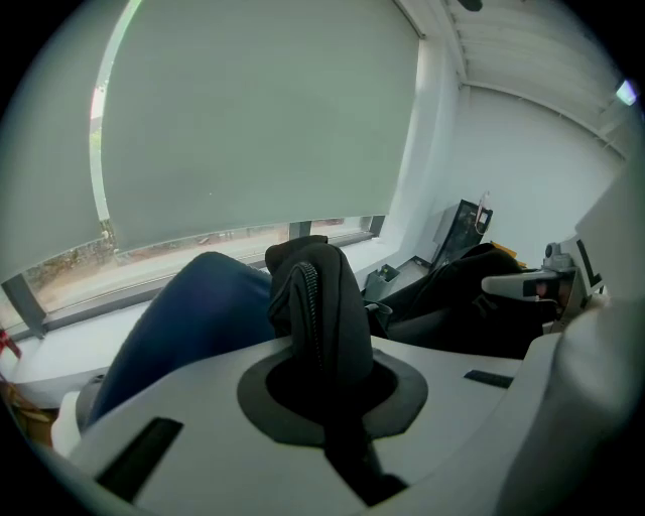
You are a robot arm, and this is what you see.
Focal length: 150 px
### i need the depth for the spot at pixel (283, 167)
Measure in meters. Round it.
about 0.53 meters

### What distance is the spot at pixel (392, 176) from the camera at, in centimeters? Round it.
about 102 centimeters

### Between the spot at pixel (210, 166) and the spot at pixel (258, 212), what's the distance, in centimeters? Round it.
about 24 centimeters

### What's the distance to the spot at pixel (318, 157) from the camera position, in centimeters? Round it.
about 59 centimeters

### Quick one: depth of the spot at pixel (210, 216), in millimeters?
about 440 millimeters

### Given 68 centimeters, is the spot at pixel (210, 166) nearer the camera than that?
yes

